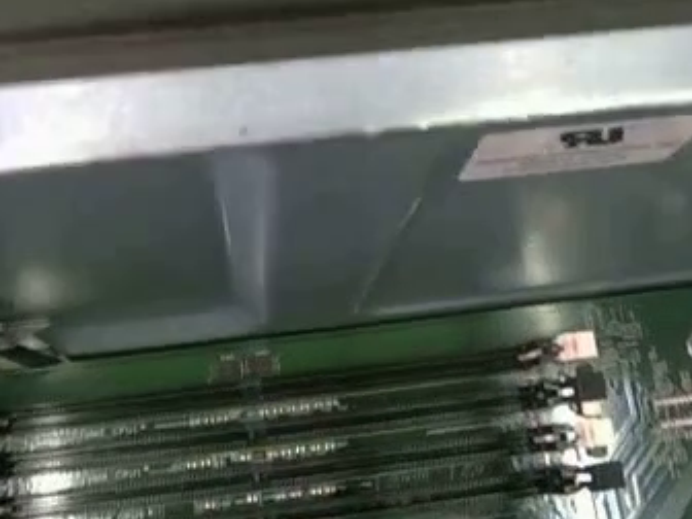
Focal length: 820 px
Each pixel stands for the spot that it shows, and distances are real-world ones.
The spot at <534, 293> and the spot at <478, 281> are 2.9 cm apart.
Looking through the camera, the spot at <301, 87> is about 6.4 cm away.
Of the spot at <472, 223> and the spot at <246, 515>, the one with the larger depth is the spot at <246, 515>.
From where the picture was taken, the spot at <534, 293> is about 20.4 cm away.
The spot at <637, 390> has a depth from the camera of 21.7 cm.
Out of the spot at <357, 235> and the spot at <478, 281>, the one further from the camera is the spot at <478, 281>.
